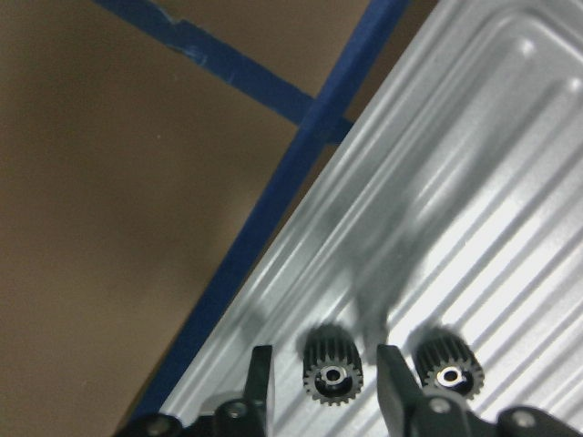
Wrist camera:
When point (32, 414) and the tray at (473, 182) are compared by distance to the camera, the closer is the tray at (473, 182).
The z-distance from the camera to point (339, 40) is 0.128 metres.
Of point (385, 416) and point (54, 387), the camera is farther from point (54, 387).
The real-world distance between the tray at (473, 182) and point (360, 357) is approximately 0.074 metres.
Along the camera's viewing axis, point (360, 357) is 0.157 metres out.
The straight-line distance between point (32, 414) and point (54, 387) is 0.019 metres.
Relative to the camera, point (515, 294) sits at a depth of 0.149 metres.
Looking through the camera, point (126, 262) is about 0.154 metres away.
